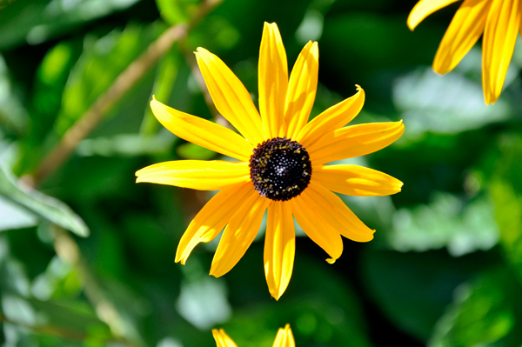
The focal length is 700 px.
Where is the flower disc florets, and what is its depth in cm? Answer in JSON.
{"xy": [280, 169], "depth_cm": 18.8}
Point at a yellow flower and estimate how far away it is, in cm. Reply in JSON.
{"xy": [274, 163], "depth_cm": 18.9}
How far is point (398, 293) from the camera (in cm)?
27.0
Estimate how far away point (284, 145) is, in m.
0.189
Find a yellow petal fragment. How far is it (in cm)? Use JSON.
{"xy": [272, 82], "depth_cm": 17.7}
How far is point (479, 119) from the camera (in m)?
0.255
